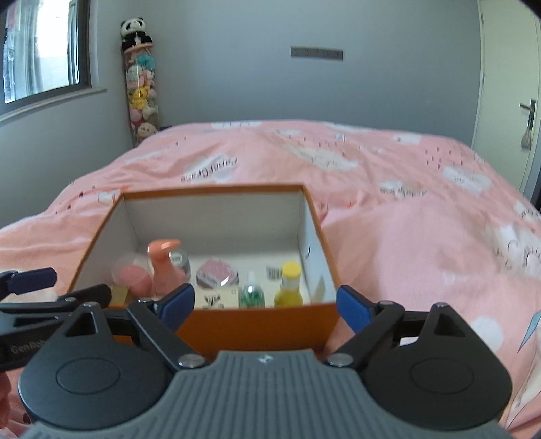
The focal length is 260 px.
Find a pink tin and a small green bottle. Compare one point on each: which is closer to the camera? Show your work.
Pink tin: pixel (218, 274), depth ~ 37.8 cm
Small green bottle: pixel (252, 294), depth ~ 31.1 cm
Depths: 31.1 < 37.8
Closer: small green bottle
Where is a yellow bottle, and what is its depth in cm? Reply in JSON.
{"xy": [289, 287], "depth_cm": 30.0}
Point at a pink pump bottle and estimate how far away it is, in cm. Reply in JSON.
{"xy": [164, 267], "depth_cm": 31.0}
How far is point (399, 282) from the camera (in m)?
0.244
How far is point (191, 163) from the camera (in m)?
0.697
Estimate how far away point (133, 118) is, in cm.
183.3
